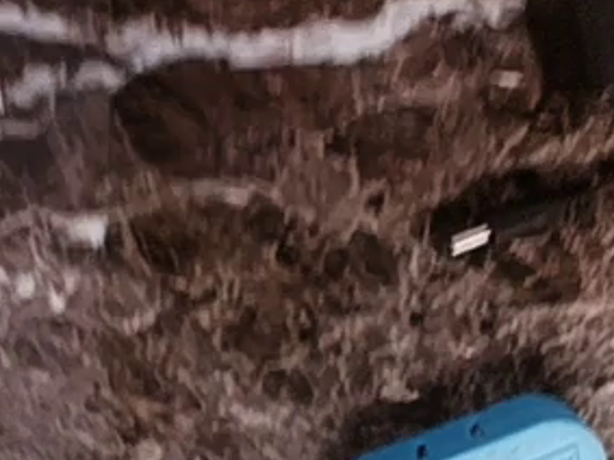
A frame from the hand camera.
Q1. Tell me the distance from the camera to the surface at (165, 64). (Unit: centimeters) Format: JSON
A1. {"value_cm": 14.8}

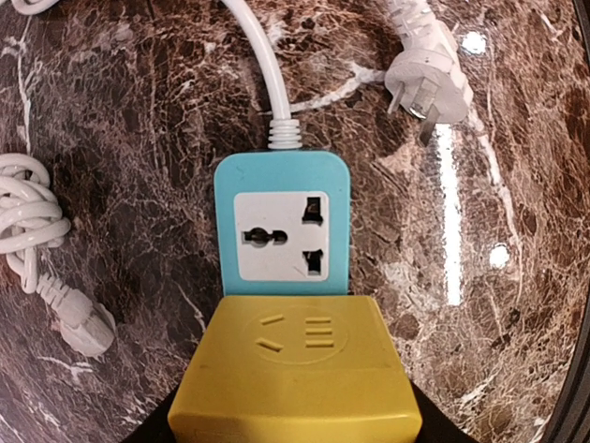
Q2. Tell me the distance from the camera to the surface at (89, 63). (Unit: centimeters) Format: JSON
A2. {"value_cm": 13.4}

